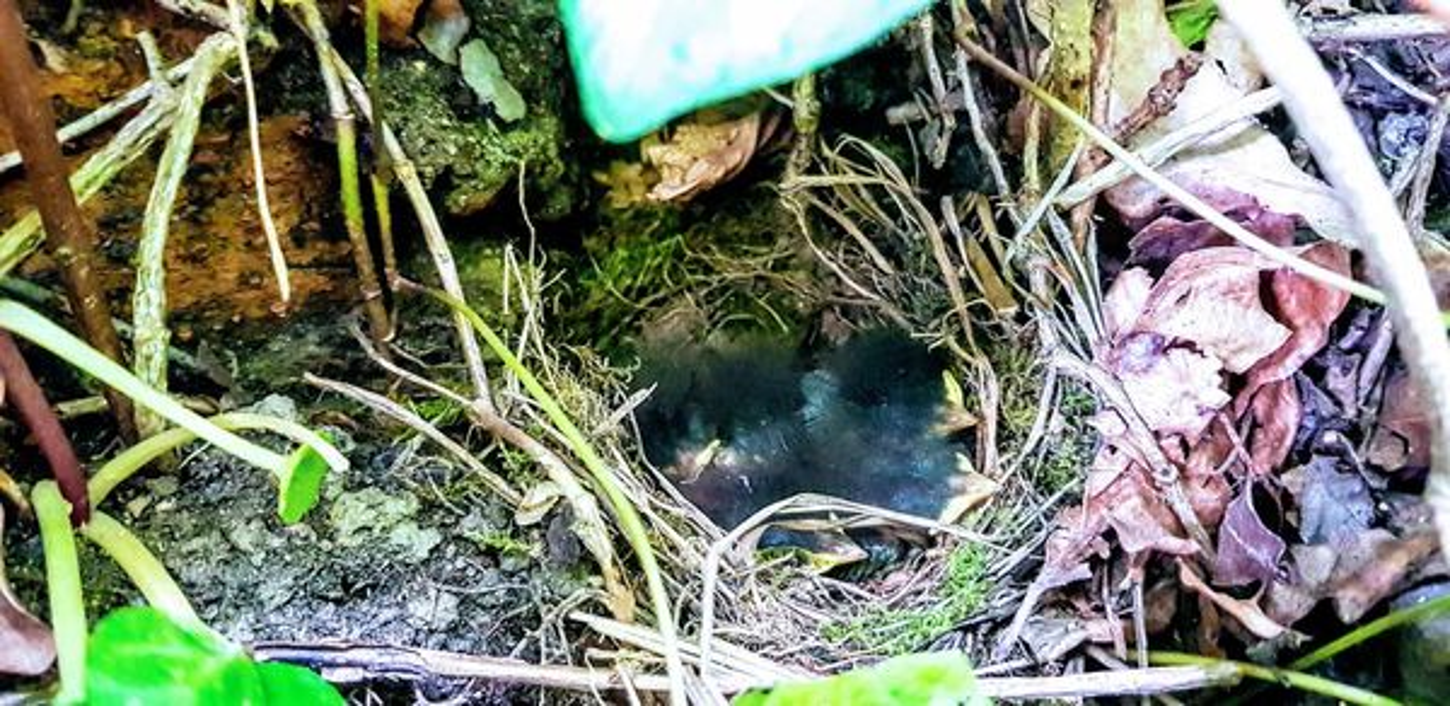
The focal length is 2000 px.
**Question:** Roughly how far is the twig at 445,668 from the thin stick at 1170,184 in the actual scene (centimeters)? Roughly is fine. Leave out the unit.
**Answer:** 17

